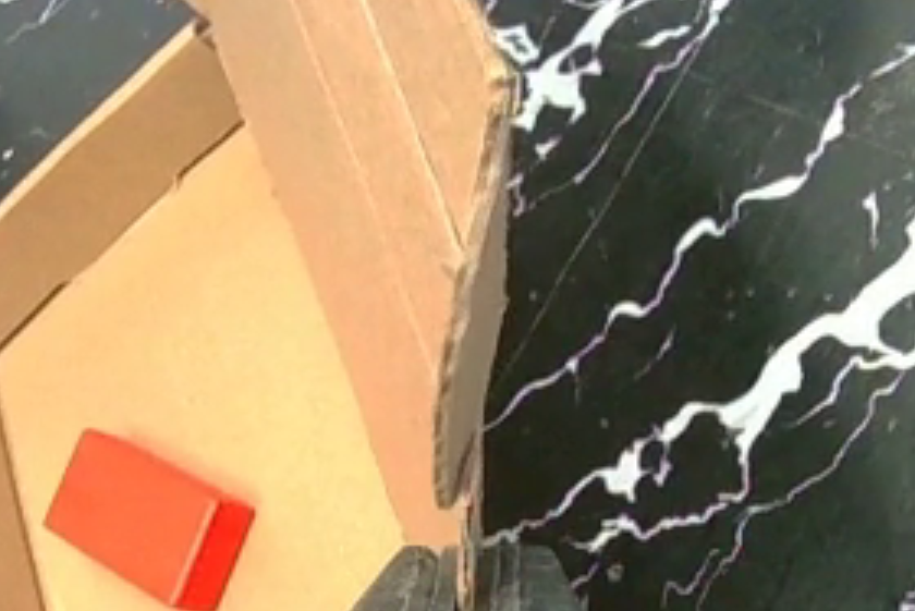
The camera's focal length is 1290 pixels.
depth of the small red block
In inches, please.
Roughly 12.7 inches from the viewpoint.
depth of the box
In inches, please.
Roughly 13.3 inches from the viewpoint.
Give me the width of the small red block, please. In inches, please.
About 1.2 inches.
